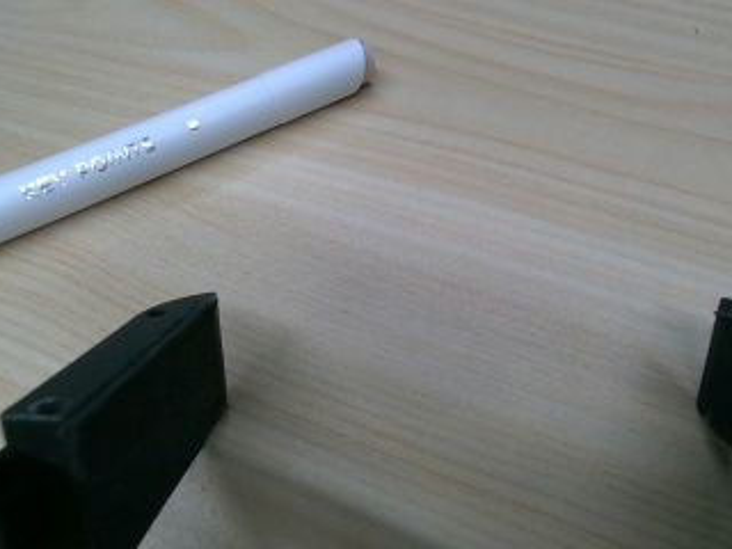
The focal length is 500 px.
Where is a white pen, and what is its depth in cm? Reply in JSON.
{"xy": [19, 200], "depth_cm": 10.7}
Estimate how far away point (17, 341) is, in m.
0.103
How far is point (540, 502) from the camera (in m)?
0.089
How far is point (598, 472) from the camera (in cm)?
9.1
